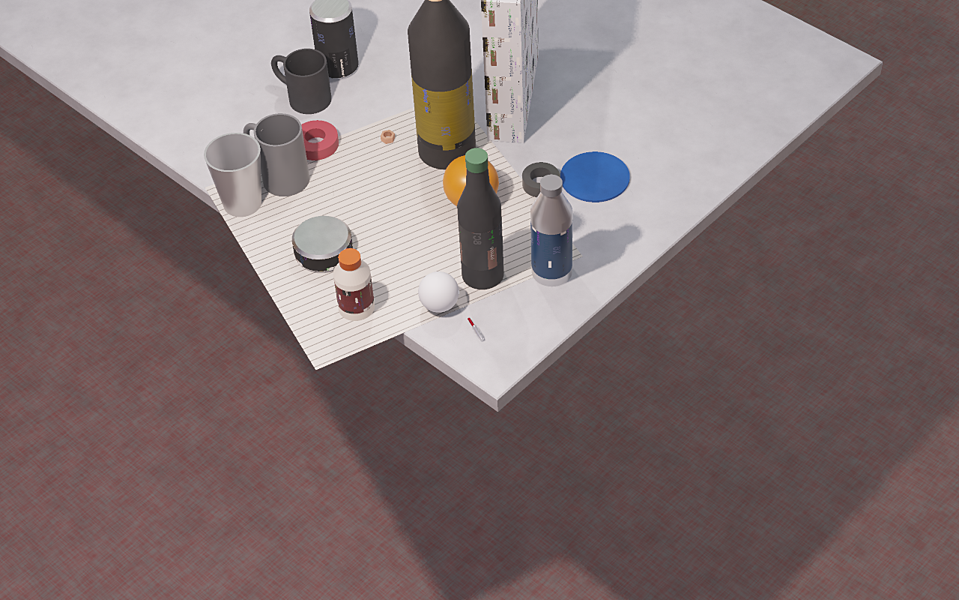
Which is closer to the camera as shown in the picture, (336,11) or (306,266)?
(306,266)

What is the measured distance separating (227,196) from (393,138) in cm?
28.5

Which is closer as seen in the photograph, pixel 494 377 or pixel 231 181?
pixel 494 377

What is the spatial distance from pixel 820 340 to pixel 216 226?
128.9cm

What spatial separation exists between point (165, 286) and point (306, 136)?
3.408ft

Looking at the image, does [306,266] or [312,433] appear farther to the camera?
[312,433]

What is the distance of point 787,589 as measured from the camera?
2.993 metres

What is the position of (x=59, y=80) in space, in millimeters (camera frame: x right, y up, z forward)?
(-671, 350, 2713)

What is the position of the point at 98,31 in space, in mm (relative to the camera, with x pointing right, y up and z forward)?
(-627, 442, 2791)

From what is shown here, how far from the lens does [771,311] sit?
341.8 centimetres

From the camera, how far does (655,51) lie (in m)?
2.705

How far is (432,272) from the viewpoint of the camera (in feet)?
7.679

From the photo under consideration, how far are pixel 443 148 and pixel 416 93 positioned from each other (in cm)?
10.1

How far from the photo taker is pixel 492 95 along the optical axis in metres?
2.512

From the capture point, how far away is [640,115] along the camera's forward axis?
102.66 inches

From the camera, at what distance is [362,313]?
2.346 metres

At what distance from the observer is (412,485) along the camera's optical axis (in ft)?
10.399
